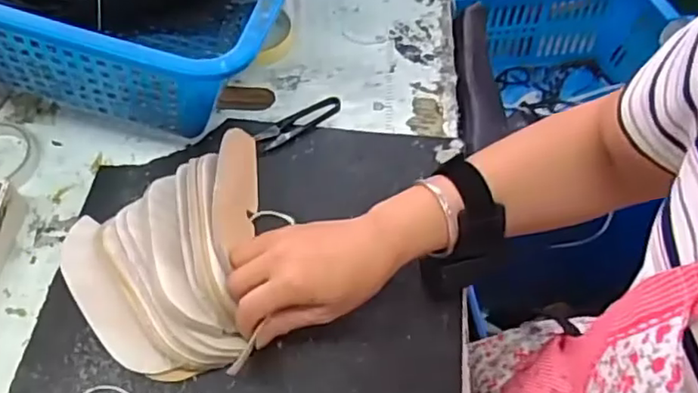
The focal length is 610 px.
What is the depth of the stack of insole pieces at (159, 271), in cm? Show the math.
Opposite edges: (228, 130), (228, 365)
Real span ≈ 19.2 cm
Span in the image = 365 − 130 = 235 px
Depth = focal length × real span / span in the image = 610 × 19.2 / 235 = 49.8 cm
